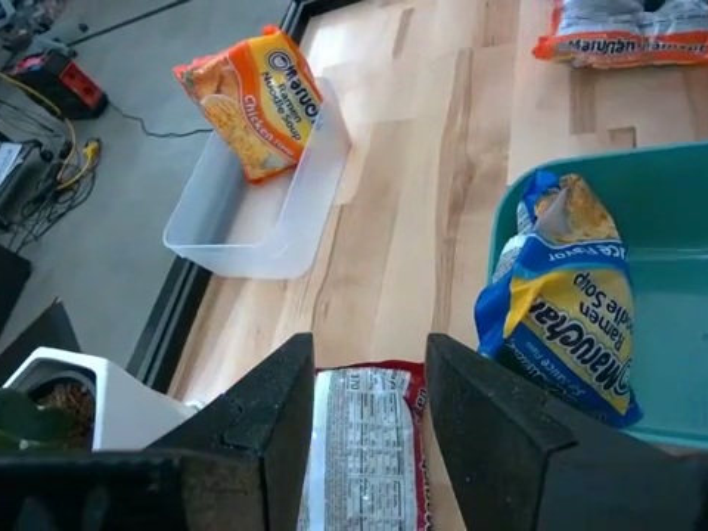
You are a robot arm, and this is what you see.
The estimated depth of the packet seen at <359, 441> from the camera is 28.5 cm.
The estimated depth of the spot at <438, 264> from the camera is 36.5 cm.
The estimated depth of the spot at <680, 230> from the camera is 28.3 cm.
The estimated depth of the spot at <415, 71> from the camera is 49.3 cm.
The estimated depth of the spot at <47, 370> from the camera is 28.0 cm.
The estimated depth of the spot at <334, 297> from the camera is 39.0 cm.
